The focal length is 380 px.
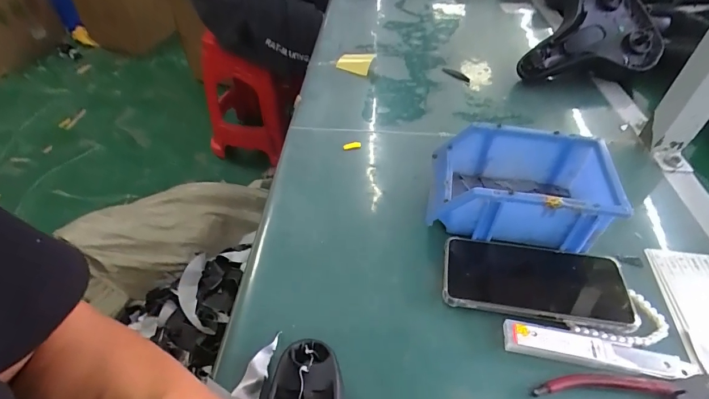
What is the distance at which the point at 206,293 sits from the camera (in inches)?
33.19

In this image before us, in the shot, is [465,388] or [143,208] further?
[143,208]

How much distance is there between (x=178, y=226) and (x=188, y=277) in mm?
133

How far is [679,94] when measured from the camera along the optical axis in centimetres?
48.6

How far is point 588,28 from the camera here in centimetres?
66.7

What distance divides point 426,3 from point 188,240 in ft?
2.96

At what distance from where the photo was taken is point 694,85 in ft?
1.54

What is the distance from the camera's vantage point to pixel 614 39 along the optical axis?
2.223 feet

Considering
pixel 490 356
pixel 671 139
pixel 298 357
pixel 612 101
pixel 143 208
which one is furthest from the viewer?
pixel 143 208

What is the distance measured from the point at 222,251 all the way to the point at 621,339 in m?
0.80

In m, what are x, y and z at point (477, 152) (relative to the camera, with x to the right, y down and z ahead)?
(0.150, -0.057, 0.467)

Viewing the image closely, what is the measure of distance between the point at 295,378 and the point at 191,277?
0.68 meters

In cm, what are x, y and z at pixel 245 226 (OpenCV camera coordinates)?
(-28.1, 6.9, 99.0)

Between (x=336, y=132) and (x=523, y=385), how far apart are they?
0.38 m

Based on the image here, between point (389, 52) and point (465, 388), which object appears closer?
point (465, 388)

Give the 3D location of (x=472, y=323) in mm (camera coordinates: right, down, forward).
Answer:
(109, 115, 355)

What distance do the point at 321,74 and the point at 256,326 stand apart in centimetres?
48.2

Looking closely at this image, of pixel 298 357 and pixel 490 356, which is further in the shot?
pixel 490 356

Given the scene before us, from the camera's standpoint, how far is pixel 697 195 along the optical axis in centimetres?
51.1

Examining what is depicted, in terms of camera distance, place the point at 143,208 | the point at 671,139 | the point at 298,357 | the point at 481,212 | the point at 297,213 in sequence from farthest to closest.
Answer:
the point at 143,208, the point at 671,139, the point at 297,213, the point at 481,212, the point at 298,357

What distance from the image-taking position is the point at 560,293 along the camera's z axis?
43.4 cm

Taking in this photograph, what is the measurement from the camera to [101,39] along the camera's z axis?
2.26 m

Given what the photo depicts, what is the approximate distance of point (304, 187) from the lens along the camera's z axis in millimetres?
481
